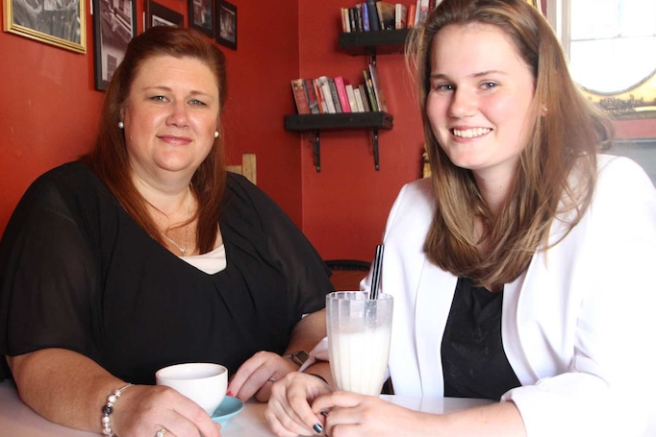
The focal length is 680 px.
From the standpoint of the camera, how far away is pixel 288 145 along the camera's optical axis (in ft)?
15.0

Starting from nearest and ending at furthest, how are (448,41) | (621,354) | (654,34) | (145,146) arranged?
(621,354), (448,41), (145,146), (654,34)

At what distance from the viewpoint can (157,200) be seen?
1.79 metres

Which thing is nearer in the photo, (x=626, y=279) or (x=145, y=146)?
(x=626, y=279)

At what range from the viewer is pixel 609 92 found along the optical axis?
436 cm

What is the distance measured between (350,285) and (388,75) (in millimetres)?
1768

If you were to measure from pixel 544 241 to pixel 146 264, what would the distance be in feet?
2.89

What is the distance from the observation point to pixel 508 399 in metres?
1.06

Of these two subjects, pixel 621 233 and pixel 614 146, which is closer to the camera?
pixel 621 233

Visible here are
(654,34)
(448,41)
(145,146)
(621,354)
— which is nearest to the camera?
(621,354)

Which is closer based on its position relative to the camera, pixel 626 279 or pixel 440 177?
pixel 626 279

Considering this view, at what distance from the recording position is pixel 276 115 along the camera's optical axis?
4340 millimetres

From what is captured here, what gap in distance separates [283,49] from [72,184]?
311 cm

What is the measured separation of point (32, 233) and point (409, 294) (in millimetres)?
830

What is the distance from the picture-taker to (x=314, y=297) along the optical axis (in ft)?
6.10

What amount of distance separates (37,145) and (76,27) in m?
0.48

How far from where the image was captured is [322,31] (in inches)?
189

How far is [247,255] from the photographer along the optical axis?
178 cm

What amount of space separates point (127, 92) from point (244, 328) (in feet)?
2.25

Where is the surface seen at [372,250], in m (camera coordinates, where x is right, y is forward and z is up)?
(0.31, 4.77, -0.22)

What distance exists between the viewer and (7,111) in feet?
6.52

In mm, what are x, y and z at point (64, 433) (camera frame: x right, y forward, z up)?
(-422, 1073, -346)

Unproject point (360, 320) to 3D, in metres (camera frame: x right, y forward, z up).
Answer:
(0.05, 1.08, -0.16)
